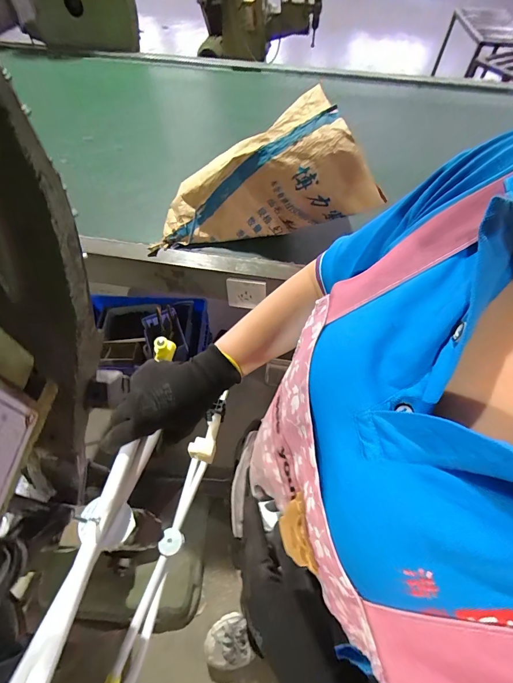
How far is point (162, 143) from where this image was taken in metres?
1.266

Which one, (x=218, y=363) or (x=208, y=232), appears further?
(x=208, y=232)

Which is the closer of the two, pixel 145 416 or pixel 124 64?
pixel 145 416

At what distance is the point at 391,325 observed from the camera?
0.214 meters

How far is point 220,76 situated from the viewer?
1393 millimetres

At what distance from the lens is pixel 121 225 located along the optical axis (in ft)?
3.135

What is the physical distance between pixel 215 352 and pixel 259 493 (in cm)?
16.8

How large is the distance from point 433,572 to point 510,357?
0.354 feet

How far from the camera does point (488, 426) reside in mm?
165

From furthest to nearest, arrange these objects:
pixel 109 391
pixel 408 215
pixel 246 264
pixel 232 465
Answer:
pixel 232 465, pixel 246 264, pixel 408 215, pixel 109 391

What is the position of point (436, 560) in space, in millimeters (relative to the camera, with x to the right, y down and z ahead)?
(80, 98, 152)

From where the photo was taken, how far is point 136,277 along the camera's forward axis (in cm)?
82.4

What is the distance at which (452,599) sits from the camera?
149mm

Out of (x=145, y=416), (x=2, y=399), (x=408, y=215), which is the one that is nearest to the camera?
(x=2, y=399)

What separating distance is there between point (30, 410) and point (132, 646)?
27.37 inches

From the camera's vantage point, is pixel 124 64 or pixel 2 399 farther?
pixel 124 64

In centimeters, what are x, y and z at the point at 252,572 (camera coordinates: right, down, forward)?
(-0.4, 19.9, 29.1)

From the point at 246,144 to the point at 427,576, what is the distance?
2.722 ft

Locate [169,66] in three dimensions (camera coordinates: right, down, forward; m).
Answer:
(-0.379, -1.202, 1.476)

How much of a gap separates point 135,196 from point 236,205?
0.352 meters

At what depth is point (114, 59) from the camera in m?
1.513

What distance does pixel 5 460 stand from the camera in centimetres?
14.5

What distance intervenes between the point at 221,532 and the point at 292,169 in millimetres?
1191
